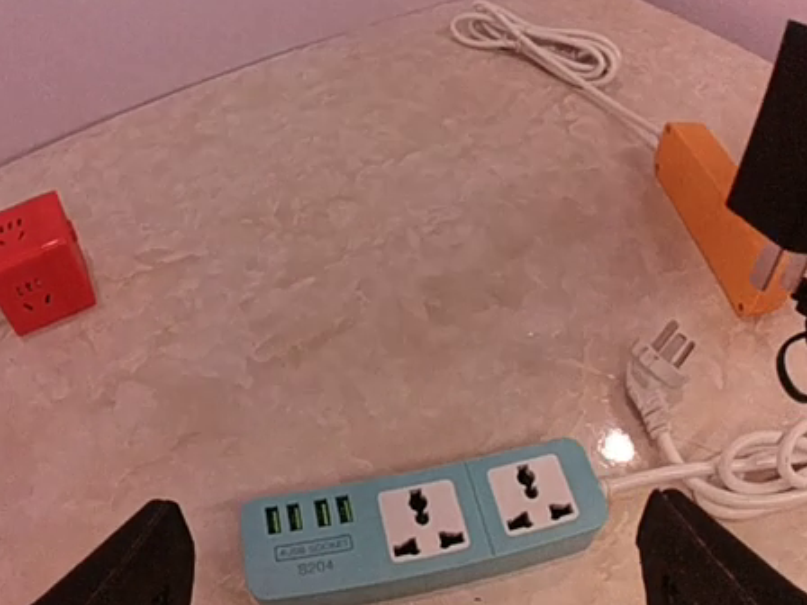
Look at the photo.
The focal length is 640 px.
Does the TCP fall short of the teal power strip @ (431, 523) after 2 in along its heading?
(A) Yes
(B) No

A

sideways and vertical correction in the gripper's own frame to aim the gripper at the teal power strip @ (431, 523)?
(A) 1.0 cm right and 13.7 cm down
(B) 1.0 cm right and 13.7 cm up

A

